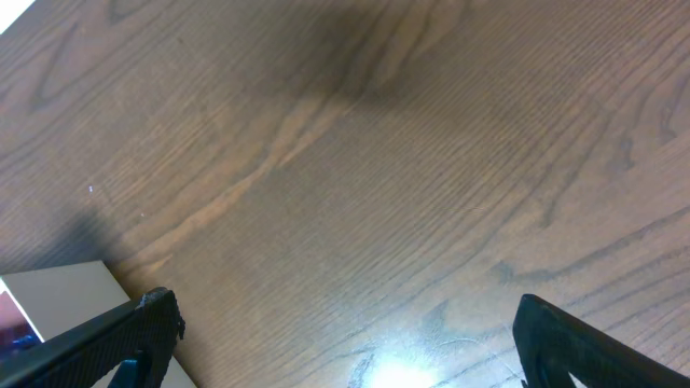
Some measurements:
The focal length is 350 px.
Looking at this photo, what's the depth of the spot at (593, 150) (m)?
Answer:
0.275 metres
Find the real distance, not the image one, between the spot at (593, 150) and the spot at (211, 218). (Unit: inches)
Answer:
13.3 inches
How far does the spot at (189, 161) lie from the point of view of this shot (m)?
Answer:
0.349 metres
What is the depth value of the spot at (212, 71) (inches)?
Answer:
13.8 inches
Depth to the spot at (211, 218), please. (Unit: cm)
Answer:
33.9 centimetres
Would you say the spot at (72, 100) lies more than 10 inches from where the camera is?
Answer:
yes
